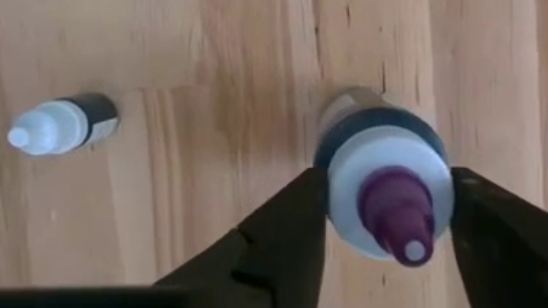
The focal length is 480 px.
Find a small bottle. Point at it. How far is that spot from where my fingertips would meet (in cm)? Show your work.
Where the fingertips would meet: pixel (390, 186), depth ≈ 10.9 cm
Small bottle: pixel (67, 123), depth ≈ 15.3 cm
Forward = object depth - fingertip depth = 15.3 - 10.9 = 4.4 cm
Right of the fingertips ≈ -10.0 cm
Down from the fingertips ≈ -1.3 cm
Total distance = √(forward² + right² + down²) = √(4.4² + (-10.0)² + (-1.3)²) = 11.0 cm
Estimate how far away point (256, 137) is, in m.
0.190
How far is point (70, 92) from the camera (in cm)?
18.4
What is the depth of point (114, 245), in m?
0.192
